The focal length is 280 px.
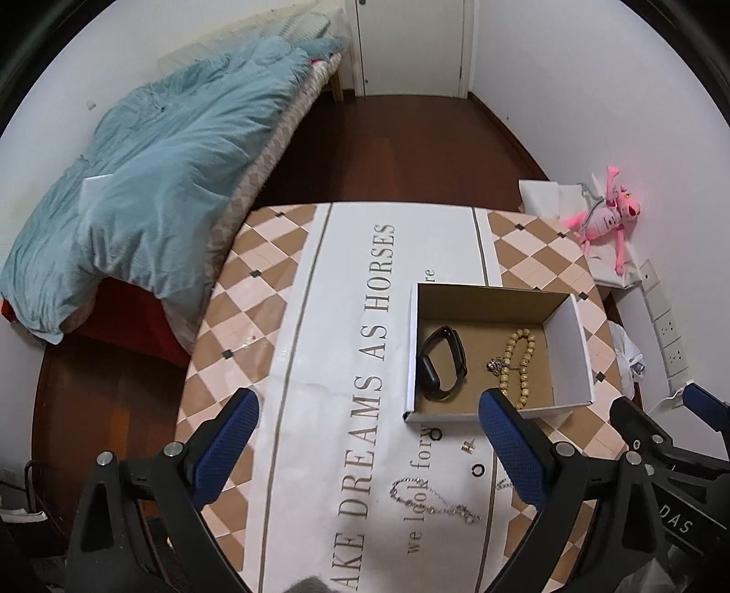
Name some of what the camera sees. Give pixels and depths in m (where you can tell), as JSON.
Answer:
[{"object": "open cardboard box", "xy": [570, 347], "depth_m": 0.234}, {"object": "white lettered runner", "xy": [347, 347], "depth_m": 0.307}, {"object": "black wristband", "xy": [443, 363], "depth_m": 0.288}, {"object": "tan bead bracelet", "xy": [518, 361]}, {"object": "black ring", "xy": [478, 471]}, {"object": "thin silver chain", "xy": [434, 500]}]

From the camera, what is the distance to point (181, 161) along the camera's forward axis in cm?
32.3

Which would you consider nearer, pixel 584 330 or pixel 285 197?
pixel 584 330

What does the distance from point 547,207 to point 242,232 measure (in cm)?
89.6

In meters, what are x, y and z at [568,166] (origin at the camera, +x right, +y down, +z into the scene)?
(0.856, -0.609, 0.844)

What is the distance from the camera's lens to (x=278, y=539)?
203 millimetres

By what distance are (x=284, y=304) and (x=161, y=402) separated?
792 millimetres

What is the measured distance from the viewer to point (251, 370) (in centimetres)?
29.8

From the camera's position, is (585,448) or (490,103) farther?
(490,103)

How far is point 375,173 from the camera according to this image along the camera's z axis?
1.20 meters

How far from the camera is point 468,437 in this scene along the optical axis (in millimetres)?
249

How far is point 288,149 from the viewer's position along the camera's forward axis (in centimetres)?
138.3

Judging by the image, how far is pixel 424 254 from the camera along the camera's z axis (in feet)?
1.19

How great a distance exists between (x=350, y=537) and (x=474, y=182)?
1.35m

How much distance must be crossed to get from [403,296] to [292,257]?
16.3 cm

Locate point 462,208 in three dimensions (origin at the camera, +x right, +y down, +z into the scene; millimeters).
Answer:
(153, -162, 407)

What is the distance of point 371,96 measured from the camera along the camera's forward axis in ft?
5.89
